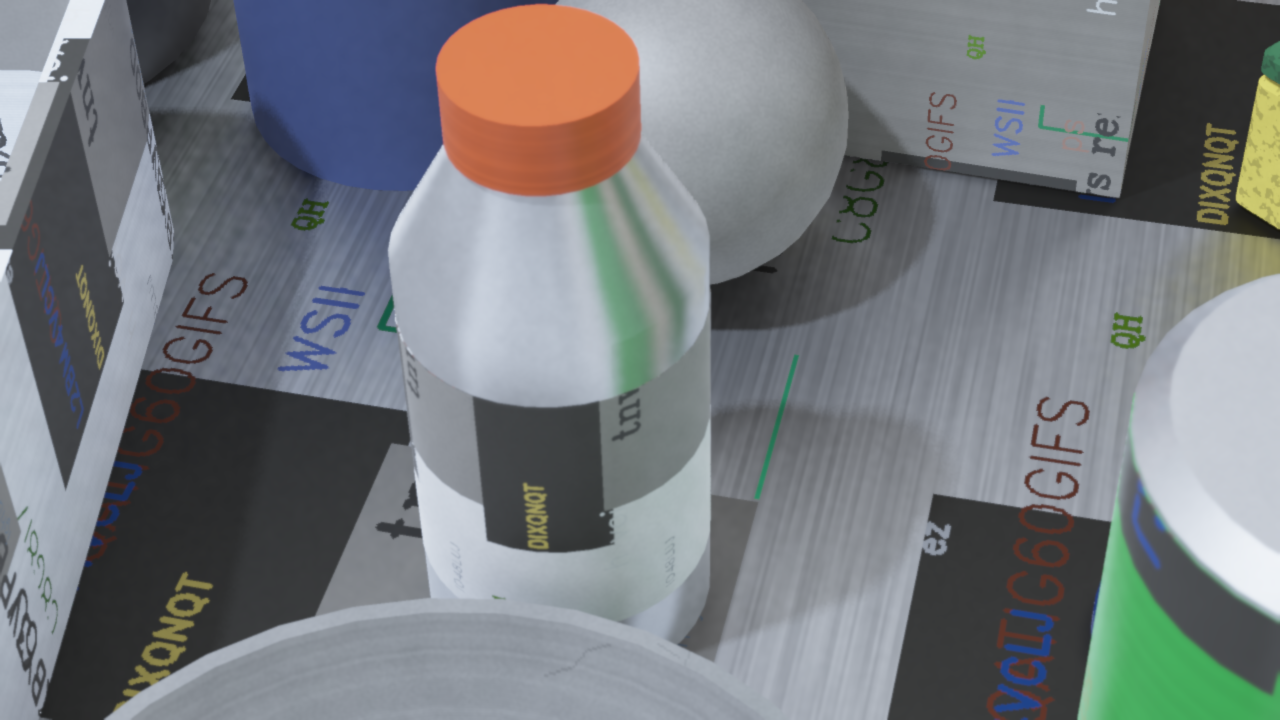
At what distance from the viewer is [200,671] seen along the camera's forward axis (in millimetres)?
369

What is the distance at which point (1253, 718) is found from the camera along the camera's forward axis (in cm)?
27.3

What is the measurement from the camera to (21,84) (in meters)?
0.488

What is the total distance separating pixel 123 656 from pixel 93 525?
3.2 centimetres

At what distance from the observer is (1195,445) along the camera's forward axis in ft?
0.901

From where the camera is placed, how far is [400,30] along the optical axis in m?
0.476

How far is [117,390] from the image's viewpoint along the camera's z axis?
0.449m

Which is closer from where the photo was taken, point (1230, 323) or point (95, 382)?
point (1230, 323)

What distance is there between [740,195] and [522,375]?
0.098 metres

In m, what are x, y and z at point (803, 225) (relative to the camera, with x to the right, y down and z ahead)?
(0.032, -0.026, 0.458)

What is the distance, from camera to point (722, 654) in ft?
1.344

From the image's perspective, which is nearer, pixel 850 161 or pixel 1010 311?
pixel 1010 311

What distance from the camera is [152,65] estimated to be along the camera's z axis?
0.534 meters

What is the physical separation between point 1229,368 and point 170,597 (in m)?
0.212

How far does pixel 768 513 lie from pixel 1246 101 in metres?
0.165

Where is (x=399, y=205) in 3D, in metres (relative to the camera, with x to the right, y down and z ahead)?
(-0.051, -0.033, 0.501)

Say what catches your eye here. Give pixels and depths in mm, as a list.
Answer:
- bottle (556, 332): 350 mm

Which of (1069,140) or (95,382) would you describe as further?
(1069,140)
